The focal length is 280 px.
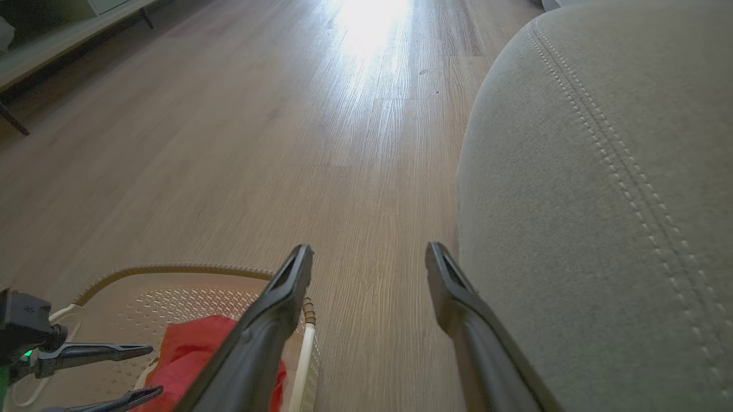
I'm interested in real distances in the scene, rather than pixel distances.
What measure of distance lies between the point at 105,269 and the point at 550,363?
0.694 m

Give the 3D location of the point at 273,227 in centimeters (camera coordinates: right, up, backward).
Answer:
(-17.7, -4.2, -54.6)

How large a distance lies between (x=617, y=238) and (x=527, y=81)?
16.9cm

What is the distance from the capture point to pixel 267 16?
1.379 meters

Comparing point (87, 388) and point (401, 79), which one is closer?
point (87, 388)

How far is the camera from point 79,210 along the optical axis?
62.9cm

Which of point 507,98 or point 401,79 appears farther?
point 401,79

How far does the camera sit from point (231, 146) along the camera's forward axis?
725 mm

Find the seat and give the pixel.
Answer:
(601,200)

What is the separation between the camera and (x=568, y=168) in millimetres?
176

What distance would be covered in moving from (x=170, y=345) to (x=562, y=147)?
0.433m

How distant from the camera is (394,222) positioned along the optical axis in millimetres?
537

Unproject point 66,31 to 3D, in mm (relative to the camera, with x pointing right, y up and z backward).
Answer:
(-1074, 628, -949)

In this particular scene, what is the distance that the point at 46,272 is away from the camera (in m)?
0.526

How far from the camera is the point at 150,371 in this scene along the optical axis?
36.3 centimetres

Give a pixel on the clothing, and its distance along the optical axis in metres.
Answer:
(194, 349), 0.319 metres

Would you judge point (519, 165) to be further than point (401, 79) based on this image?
No

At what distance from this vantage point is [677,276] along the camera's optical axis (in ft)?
0.351

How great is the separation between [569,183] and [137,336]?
0.485m
